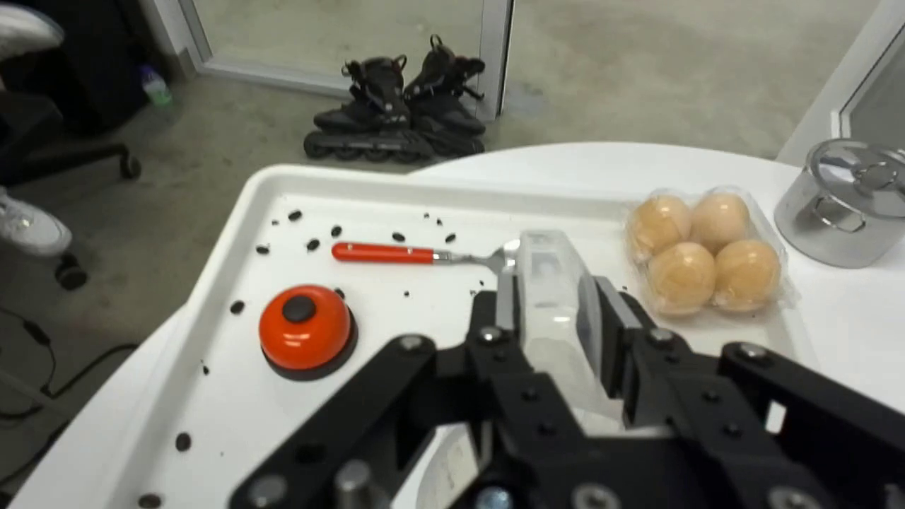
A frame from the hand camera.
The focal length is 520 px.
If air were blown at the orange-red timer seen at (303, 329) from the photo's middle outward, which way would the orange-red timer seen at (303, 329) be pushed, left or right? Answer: left
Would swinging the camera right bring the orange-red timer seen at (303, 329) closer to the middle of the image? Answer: no
